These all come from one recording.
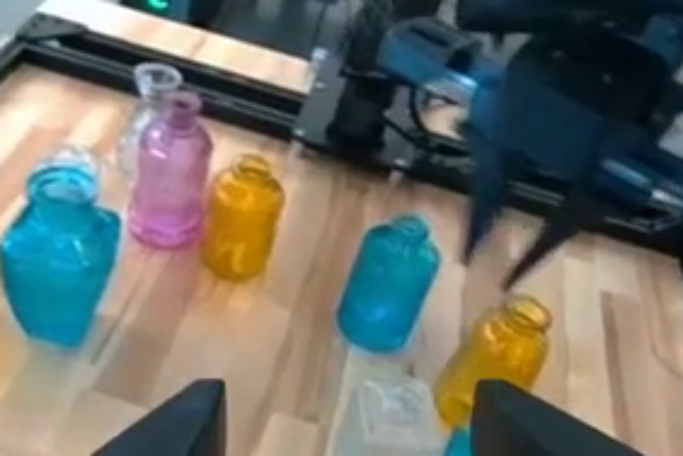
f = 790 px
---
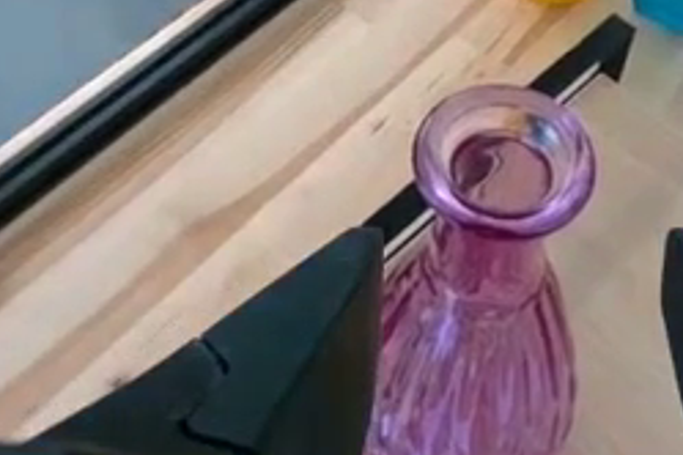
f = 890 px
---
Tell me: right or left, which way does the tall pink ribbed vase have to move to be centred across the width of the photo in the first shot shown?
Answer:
right
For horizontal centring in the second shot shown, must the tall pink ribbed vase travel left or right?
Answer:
left
